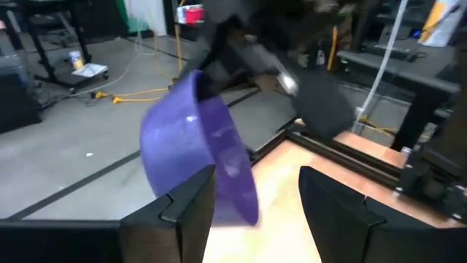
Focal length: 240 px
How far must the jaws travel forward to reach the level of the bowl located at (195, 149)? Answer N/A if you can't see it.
Approximately 0.9 inches
